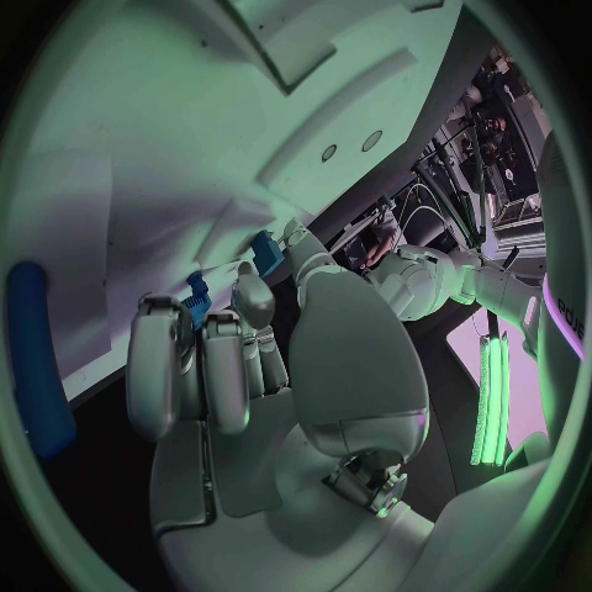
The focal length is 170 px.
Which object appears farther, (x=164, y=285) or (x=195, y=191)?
(x=164, y=285)

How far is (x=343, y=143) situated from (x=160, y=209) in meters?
0.11

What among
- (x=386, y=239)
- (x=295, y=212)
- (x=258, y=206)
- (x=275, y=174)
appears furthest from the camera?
(x=386, y=239)

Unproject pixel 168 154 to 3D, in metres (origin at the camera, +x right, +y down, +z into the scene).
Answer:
(-0.043, -0.040, 0.041)

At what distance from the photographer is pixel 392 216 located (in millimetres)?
1283

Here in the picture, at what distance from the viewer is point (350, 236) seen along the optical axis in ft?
4.76

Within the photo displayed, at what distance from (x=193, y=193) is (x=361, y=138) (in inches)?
4.60

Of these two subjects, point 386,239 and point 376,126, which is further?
point 386,239

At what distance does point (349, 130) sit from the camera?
81mm

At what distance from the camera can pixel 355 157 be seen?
0.394 feet

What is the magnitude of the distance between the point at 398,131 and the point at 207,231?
0.19m

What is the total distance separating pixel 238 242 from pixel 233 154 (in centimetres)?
6.4

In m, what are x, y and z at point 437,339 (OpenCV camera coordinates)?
(2.095, 0.503, 1.812)

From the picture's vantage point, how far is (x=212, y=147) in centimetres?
5.2

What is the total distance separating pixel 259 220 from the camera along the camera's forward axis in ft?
0.39

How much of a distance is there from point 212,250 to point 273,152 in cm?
6.4

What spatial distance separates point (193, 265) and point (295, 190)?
0.293 ft

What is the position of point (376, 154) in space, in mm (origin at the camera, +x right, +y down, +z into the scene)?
(94, -124, 143)

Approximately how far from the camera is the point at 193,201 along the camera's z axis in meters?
0.07

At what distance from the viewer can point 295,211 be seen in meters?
0.16

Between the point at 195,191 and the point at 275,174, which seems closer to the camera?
the point at 195,191

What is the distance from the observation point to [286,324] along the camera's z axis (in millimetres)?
1258

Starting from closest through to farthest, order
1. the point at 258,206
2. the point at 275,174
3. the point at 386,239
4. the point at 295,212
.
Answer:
the point at 275,174, the point at 258,206, the point at 295,212, the point at 386,239
